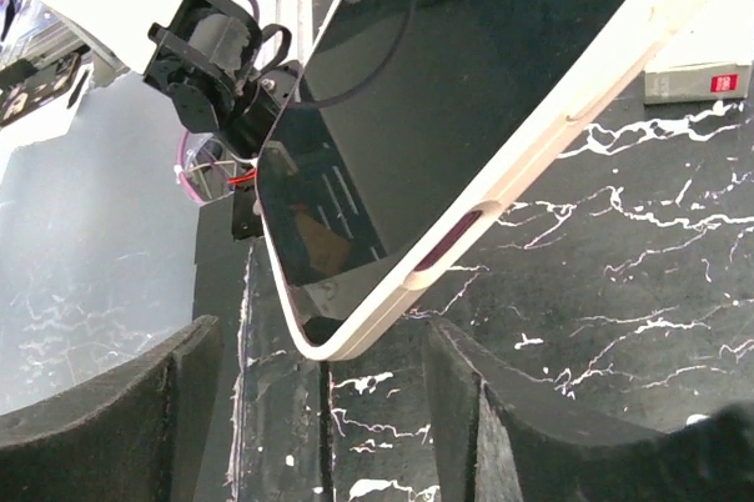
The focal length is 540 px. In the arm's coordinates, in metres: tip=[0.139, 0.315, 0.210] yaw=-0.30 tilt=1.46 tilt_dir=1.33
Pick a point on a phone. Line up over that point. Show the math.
Phone: at (462, 74)
Going straight down, the gripper lands at: (319, 328)
Gap right in the picture ≈ 0.058 m
Gap up in the picture ≈ 0.014 m
Picture right, in the arm's axes = (cos(yaw), sin(yaw)) = (cos(-0.30), sin(-0.30)) = (0.955, -0.296)
Picture up, in the arm's axes = (-sin(yaw), cos(yaw)) = (0.296, 0.955)
Move = gap right · picture right + gap up · picture up = 0.058 · (0.955, -0.296) + 0.014 · (0.296, 0.955) = (0.060, -0.004) m
Goal = tip + move = (0.139, 0.315) + (0.060, -0.004) = (0.199, 0.311) m
Length of the move = √(0.060² + (-0.004)²) = 0.060 m
Lined up already (within 0.02 m)? 0.060 ≥ 0.02, so no
